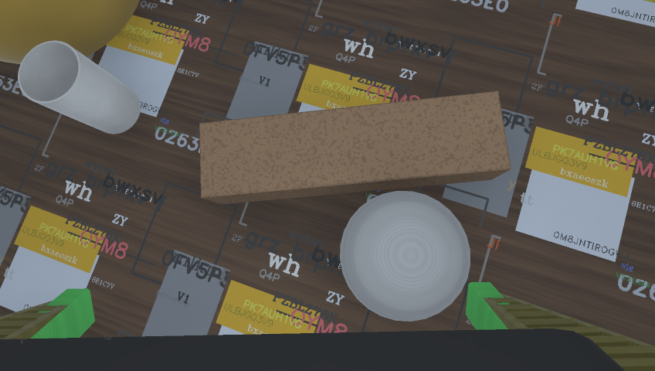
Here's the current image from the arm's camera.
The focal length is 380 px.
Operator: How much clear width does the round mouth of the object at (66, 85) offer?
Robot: 3.5 centimetres
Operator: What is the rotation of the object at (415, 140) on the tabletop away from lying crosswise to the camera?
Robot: 4 deg
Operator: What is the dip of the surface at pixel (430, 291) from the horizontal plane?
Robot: 35 deg
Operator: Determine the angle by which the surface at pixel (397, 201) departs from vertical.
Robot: 38 deg
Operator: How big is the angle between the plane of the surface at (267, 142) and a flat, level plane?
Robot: 0 deg
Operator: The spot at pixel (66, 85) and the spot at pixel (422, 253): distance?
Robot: 23.9 centimetres
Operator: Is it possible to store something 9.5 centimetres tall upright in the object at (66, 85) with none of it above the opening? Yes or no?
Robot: no
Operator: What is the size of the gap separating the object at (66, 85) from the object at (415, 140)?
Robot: 6.1 centimetres
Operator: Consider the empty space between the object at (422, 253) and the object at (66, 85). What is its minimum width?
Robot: 16.4 centimetres
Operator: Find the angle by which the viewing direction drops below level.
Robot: 79 deg
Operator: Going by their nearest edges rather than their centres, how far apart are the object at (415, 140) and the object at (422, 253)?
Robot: 0.7 centimetres
